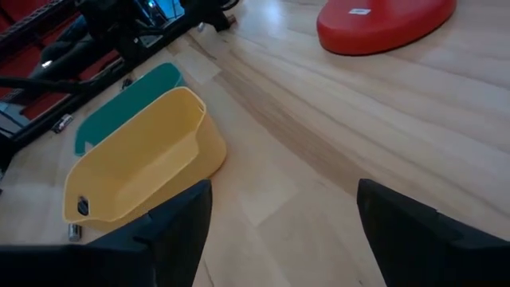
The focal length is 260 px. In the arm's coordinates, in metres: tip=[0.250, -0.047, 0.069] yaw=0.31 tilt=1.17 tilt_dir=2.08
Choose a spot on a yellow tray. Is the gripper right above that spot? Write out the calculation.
Yellow tray: pixel (163, 151)
Spot straight below the gripper: (331, 257)
Offset right in the image ≈ -0.170 m
Offset up in the image ≈ 0.146 m
Image right, in the arm's axes = (cos(yaw), sin(yaw)) = (cos(0.31), sin(0.31)) = (0.952, 0.305)
Image up, in the arm's axes = (-sin(yaw), cos(yaw)) = (-0.305, 0.952)
Move = offset right * image right + offset up * image up = -0.170 * (0.952, 0.305) + 0.146 * (-0.305, 0.952) = (-0.206, 0.087) m
New position = tip + move = (0.250, -0.047) + (-0.206, 0.087) = (0.044, 0.040) m
Length of the move = sqrt((-0.206)^2 + 0.087^2) = 0.224 m
Lined up (within 0.02 m)? 0.224 >= 0.02, so no
